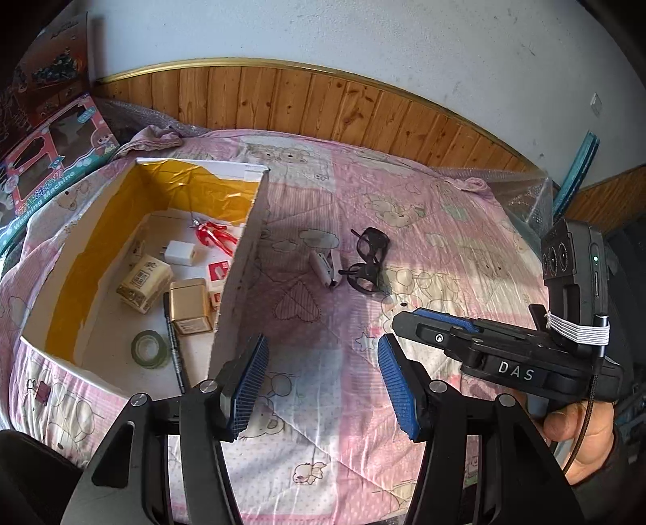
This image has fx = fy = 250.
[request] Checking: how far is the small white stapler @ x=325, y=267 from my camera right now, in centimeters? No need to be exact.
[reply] 36
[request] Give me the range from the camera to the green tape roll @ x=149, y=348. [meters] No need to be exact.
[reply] 0.24
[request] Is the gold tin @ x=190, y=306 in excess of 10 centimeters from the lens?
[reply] Yes
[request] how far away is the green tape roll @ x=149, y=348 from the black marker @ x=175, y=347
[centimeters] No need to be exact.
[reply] 4
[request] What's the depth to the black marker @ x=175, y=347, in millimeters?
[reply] 245
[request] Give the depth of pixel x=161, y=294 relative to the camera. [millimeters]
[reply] 287
